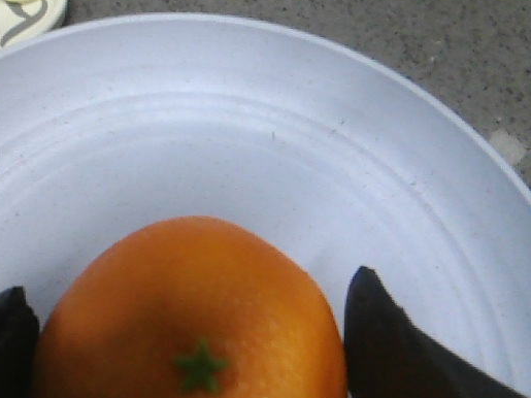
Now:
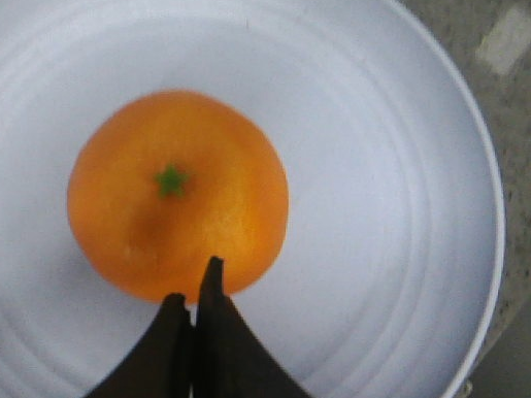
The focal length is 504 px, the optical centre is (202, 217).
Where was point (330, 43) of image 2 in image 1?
[373, 161]
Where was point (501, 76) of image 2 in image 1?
out of view
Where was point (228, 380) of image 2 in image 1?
on the gripper
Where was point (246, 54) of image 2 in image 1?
[272, 168]
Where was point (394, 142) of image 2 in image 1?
[457, 283]
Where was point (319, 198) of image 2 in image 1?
hidden
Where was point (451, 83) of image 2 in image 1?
[529, 216]
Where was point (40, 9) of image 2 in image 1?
[28, 111]
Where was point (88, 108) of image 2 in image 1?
[78, 229]
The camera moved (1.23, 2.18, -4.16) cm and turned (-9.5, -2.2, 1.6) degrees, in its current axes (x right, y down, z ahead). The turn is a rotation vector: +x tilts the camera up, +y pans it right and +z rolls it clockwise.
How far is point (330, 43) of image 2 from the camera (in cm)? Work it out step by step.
In image 1: (373, 161)
Lens distortion: small
Without the rotation = (373, 161) rotated by (9.5, 2.2, -1.6) degrees = (398, 67)
Disparity in x = 398 - 330 = 68 px
Pixels from centre = 398 - 202 = 196 px
Depth = (focal length * move right - pixels from centre * move ahead) / disparity = (504 * 1.23 - 196 * (-4.16)) / 68 = (619.92 - (-815.36)) / 68 = 1435.28 / 68 = 21.1 cm
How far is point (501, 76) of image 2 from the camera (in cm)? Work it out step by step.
In image 1: out of view, so can't triangulate
Depth ~ 22.9 cm
